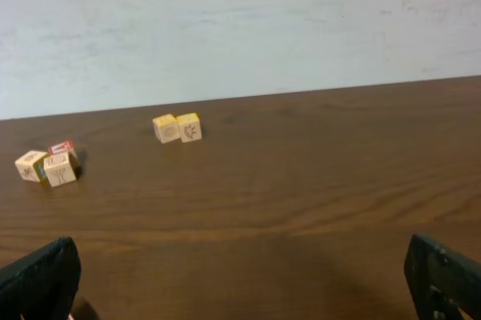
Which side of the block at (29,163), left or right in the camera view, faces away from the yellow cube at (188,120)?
left
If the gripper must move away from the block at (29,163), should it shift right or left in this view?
right
